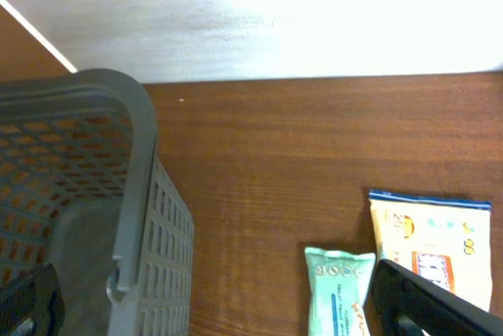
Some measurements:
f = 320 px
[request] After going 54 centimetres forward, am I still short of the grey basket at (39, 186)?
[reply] no
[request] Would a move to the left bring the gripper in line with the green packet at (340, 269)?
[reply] no
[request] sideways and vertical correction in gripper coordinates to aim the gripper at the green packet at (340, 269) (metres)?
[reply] It's 0.153 metres right and 0.218 metres down in the gripper's frame.
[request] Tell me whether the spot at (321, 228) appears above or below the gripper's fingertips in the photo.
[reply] In the photo, the spot at (321, 228) is above the gripper's fingertips.
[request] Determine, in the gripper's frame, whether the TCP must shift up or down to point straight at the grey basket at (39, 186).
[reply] To aim directly at the grey basket at (39, 186), the end effector must shift, in its own frame, down.
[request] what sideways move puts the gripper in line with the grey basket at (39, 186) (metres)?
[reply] Something like 0.258 metres left.
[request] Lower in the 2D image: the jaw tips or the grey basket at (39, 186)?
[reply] The jaw tips are lower in the 2D image.
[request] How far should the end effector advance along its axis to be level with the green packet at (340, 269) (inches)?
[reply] About 9.0 inches, forward only.
